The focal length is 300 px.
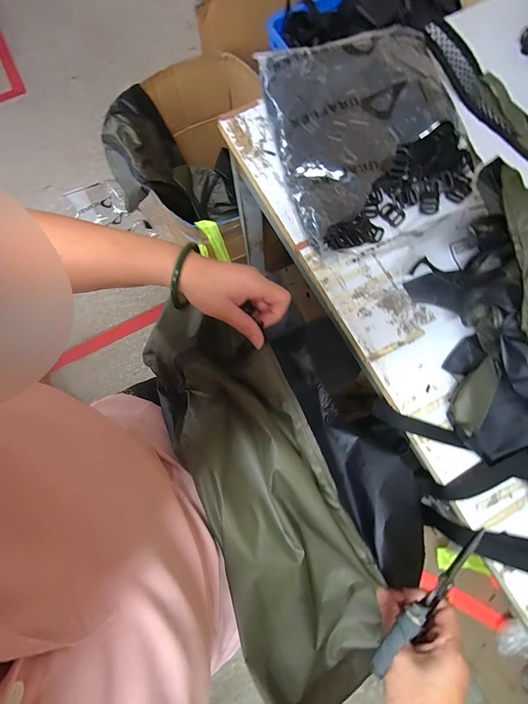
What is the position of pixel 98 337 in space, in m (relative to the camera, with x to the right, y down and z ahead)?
(-0.637, -0.056, 1.160)

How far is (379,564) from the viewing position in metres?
0.349

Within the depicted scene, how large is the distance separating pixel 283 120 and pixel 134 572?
1.769 feet

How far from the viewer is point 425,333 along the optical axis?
0.403m

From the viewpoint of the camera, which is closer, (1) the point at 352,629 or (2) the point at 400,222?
(1) the point at 352,629

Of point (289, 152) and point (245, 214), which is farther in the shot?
point (245, 214)

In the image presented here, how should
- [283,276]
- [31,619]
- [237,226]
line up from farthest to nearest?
[283,276], [237,226], [31,619]

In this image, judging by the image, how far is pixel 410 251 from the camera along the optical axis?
419 millimetres

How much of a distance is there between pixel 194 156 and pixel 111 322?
0.699 meters

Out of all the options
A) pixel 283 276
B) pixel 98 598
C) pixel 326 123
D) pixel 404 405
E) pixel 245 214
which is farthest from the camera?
pixel 283 276

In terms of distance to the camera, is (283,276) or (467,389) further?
(283,276)

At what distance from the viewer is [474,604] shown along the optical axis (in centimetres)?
81.2

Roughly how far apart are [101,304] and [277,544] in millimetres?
1195

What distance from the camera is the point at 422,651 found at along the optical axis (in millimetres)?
281

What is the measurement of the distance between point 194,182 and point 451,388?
1.009 m

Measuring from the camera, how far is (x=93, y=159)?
4.451 ft

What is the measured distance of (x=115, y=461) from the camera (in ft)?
0.785

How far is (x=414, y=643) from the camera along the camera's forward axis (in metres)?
0.291

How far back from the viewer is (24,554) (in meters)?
0.167

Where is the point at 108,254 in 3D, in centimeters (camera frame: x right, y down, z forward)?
(-15.3, -9.6, 29.5)

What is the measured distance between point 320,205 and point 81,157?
4.977 ft

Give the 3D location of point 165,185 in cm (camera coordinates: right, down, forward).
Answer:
(-25.8, -43.8, 79.1)

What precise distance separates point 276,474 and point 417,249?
35.2 centimetres
